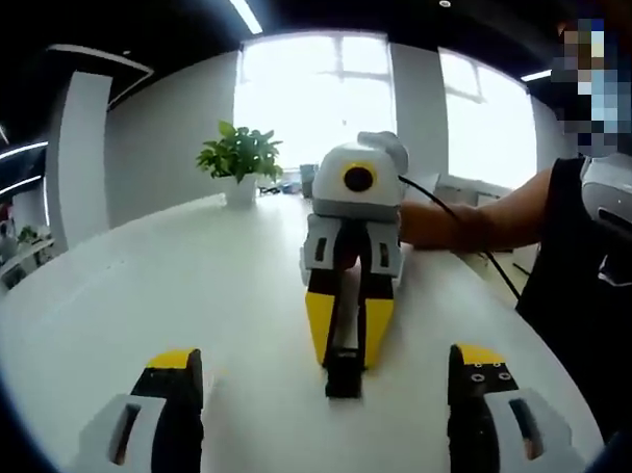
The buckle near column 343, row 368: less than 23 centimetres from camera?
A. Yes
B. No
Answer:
A
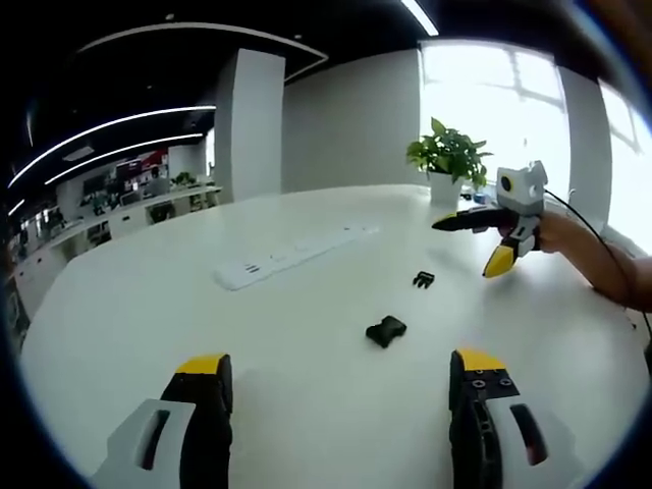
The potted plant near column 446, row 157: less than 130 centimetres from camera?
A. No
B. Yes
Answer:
B
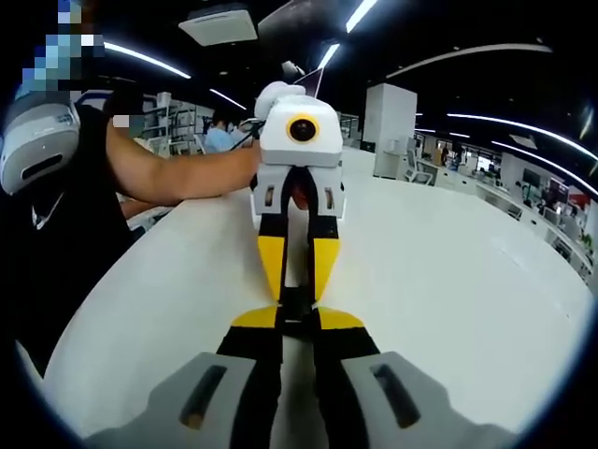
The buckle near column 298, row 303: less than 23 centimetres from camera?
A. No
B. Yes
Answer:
B
